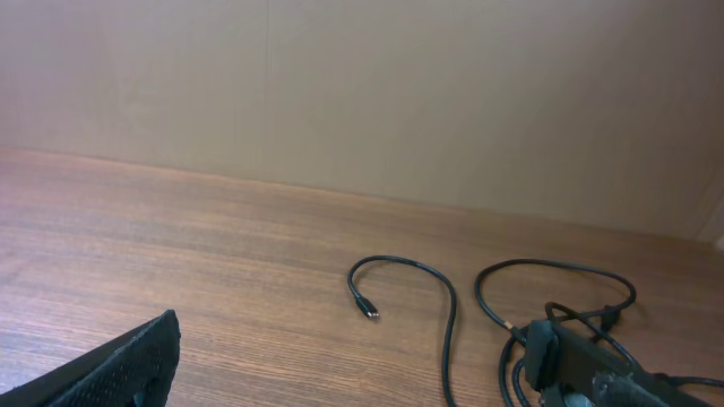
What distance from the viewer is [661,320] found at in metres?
0.413

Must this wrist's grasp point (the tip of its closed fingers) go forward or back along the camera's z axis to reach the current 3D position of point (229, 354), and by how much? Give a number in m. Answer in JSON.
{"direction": "forward", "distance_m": 0.216}

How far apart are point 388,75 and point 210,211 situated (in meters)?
0.333

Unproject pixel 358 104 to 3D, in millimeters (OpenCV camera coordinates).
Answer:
(-1, -156, 582)

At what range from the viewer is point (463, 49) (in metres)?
0.533

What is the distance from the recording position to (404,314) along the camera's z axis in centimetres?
37.7

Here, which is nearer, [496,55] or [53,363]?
[53,363]

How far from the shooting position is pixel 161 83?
600 millimetres

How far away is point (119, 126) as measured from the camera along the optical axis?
639 mm

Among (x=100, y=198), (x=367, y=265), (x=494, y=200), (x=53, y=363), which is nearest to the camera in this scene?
(x=53, y=363)

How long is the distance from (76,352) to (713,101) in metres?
0.827

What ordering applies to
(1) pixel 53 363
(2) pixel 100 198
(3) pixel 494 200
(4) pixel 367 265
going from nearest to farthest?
(1) pixel 53 363
(4) pixel 367 265
(2) pixel 100 198
(3) pixel 494 200

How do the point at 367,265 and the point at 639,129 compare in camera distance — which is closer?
the point at 367,265

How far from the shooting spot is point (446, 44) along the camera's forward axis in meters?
0.533

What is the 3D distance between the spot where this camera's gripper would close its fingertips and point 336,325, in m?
0.273

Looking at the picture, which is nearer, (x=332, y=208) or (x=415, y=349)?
(x=415, y=349)

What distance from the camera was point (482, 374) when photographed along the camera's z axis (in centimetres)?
31.8

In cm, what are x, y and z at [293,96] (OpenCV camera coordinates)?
(-10.4, -17.0, 58.8)

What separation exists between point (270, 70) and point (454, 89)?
0.286 m

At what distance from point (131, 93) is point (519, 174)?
2.170ft

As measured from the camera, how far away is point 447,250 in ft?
1.640

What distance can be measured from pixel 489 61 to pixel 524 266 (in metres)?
0.298

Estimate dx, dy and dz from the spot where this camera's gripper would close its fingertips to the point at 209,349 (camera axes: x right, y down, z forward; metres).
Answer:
(-0.127, 0.091, 0.217)

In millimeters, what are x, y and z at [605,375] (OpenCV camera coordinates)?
(46, 32, 68)

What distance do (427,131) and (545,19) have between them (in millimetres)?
223

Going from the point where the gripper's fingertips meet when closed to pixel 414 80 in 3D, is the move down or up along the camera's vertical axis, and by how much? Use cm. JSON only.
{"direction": "up", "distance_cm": 22.1}

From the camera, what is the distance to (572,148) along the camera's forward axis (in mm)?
577
